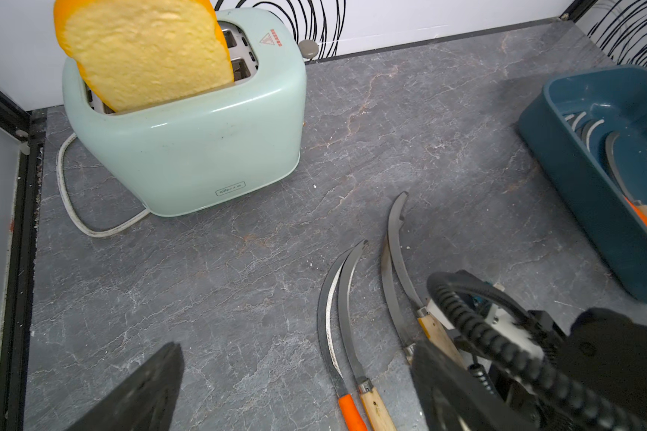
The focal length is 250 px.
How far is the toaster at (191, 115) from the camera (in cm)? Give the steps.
Actual size ≈ 20.4 cm
Edges: (87, 148), (305, 80)
Size in the image = sqrt((305 - 87)^2 + (148 - 80)^2) = 228 px
Depth = focal length * actual size / size in the image = 250 * 20.4 / 228 = 22.4 cm
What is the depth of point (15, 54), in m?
0.36
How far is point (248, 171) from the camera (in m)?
0.31
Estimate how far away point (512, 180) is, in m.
0.41
